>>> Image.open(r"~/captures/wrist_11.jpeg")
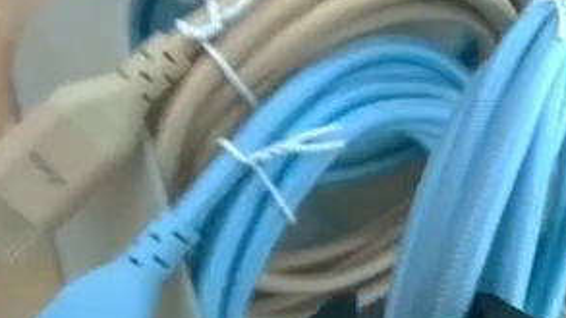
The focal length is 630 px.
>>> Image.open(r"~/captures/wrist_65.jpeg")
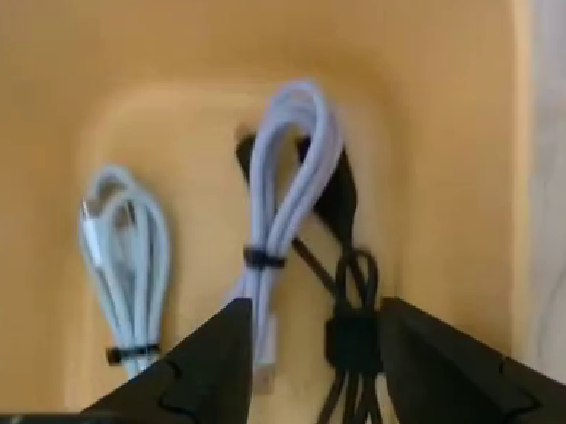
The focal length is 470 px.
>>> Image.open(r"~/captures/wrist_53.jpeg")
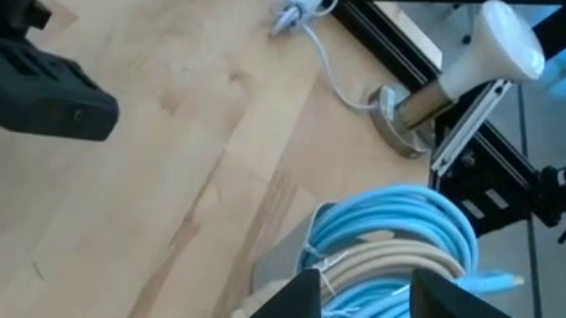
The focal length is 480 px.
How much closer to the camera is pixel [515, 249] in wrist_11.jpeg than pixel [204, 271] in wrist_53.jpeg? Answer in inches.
8.5
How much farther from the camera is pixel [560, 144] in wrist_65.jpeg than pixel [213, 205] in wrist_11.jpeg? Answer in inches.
1.4
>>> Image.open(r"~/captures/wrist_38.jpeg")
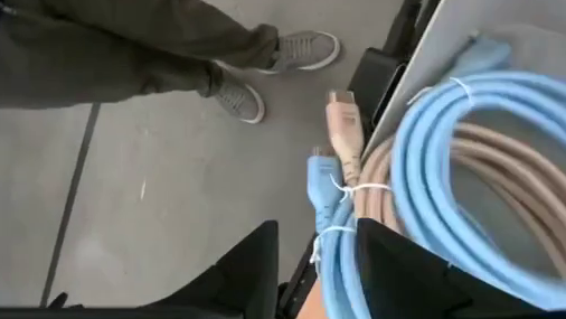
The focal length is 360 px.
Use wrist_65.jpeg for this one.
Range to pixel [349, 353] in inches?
5.9
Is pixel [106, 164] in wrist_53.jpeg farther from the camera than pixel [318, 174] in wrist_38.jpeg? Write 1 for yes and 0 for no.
1
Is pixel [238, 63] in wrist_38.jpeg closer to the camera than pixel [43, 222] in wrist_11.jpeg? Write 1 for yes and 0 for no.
0
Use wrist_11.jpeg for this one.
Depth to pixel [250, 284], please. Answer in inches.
5.4
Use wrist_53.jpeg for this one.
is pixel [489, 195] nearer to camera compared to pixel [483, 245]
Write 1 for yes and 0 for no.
1
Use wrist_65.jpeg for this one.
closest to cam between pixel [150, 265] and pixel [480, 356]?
pixel [480, 356]
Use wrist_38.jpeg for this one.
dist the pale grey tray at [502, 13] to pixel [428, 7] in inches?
2.4
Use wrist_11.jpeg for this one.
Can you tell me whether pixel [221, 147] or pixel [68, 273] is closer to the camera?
pixel [221, 147]
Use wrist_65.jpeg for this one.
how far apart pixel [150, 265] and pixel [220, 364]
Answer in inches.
3.7
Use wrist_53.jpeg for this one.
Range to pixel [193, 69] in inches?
16.3
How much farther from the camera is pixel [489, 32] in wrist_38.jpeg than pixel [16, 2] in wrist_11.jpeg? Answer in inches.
1.6
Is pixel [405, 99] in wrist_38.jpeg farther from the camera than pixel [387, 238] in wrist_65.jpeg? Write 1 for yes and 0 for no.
1
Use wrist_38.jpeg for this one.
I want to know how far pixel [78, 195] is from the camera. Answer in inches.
79.6
